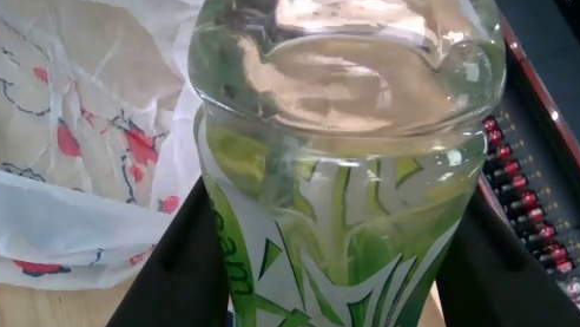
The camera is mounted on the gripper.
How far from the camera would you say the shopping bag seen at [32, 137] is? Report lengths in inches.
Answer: 10.5 inches.
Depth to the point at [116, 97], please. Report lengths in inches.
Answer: 14.4 inches.
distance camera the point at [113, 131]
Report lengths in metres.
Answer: 0.341 metres.
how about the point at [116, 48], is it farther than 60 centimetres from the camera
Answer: No.
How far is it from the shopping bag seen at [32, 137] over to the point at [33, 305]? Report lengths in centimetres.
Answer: 11.3 centimetres.
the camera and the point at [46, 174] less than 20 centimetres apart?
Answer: No.
